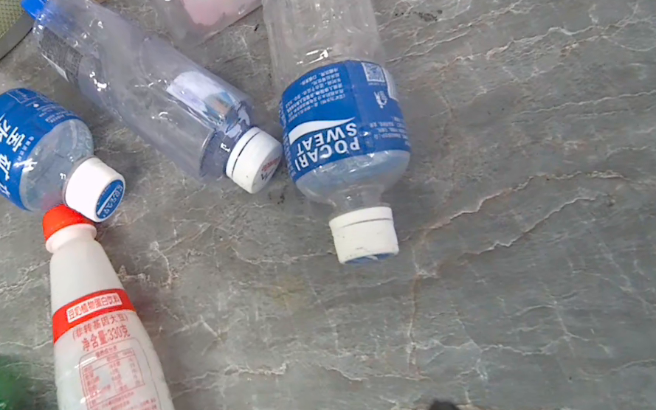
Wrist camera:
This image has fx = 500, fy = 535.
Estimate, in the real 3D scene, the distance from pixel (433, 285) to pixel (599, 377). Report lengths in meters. Approx. 0.080 meters
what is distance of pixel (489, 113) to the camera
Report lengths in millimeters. Approx. 314 millimeters
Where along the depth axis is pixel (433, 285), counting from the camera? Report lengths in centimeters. Approx. 29.4 centimeters
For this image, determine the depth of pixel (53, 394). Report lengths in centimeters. Approx. 28.2 centimeters
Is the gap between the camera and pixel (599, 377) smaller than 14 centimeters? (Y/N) N
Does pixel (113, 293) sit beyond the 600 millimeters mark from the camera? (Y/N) N
